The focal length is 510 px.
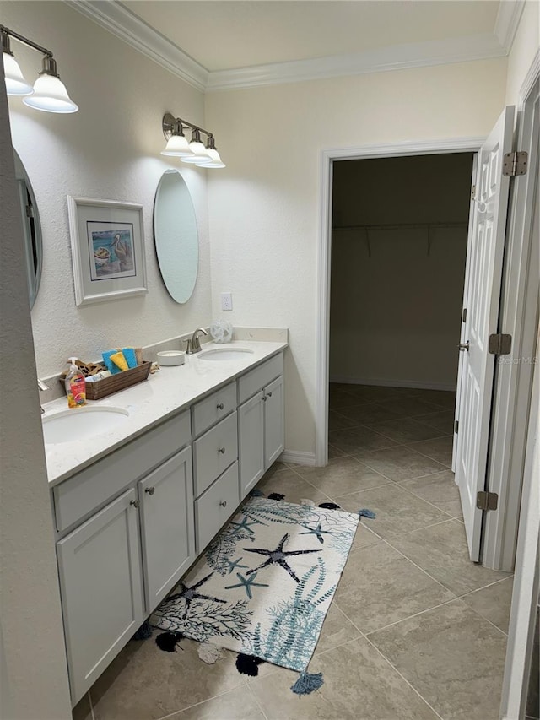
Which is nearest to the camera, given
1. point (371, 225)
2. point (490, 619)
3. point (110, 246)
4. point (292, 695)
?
point (292, 695)

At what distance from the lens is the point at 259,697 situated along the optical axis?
172cm

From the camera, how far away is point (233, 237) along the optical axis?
341 cm

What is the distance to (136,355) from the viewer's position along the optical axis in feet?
8.32

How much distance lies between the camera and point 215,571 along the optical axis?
2379 mm

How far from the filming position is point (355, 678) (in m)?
1.79

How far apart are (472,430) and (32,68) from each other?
2.53 metres

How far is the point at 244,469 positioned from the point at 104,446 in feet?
4.30

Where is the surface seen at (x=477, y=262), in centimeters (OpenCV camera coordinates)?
(114, -53, 281)

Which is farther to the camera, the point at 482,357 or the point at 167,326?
the point at 167,326

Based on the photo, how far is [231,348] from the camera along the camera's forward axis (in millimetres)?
3260

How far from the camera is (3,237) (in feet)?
2.84

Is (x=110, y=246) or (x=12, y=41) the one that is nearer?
(x=12, y=41)

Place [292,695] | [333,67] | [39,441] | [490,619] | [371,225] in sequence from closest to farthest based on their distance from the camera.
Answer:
[39,441] → [292,695] → [490,619] → [333,67] → [371,225]

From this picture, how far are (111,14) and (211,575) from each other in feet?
8.43

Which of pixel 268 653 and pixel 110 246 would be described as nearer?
pixel 268 653

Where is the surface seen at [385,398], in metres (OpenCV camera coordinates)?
(1.16, 0.39, 5.16)

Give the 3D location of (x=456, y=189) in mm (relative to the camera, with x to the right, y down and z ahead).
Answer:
(1857, -1701, 5117)

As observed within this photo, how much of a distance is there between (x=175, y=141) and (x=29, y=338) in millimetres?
2008

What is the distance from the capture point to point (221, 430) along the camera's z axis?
248cm

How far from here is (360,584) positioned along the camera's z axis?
7.54 ft

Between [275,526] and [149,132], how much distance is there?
2203 mm

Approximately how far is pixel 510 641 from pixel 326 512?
4.97 ft
